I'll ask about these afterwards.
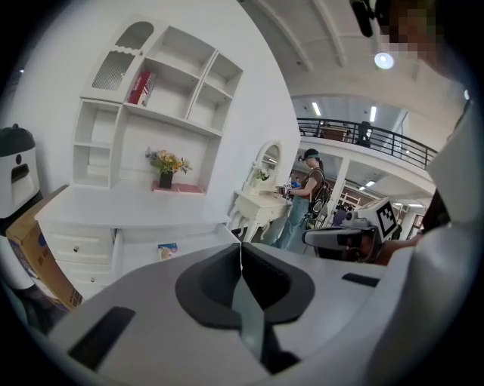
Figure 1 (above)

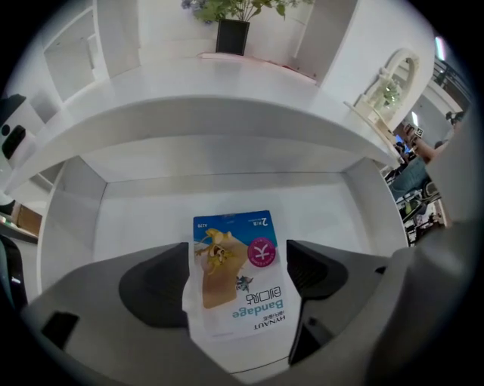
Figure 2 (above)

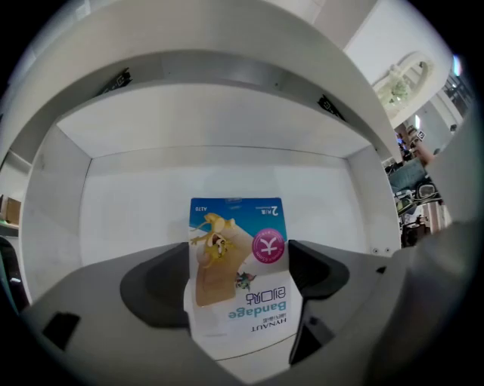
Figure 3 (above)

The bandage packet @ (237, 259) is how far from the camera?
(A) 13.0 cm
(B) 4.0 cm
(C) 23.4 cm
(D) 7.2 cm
(D)
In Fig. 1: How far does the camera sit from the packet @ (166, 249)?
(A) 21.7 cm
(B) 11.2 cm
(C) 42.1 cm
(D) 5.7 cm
(C)
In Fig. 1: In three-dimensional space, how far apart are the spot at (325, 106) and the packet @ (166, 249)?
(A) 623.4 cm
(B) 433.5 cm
(A)
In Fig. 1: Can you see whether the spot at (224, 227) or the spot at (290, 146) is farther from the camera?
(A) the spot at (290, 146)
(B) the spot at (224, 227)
(A)
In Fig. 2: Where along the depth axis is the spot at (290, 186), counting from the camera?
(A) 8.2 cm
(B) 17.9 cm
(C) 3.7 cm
(B)
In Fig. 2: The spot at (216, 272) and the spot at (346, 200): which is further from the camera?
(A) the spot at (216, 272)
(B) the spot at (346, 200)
(B)
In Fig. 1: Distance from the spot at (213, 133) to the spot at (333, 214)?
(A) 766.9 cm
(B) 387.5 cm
(B)
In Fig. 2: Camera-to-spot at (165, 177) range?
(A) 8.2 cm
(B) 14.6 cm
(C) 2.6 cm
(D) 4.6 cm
(B)
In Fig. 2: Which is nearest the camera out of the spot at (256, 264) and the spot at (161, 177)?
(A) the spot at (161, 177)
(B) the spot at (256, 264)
(B)
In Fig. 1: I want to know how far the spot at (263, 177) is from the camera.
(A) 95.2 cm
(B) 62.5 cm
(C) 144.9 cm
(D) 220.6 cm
(C)
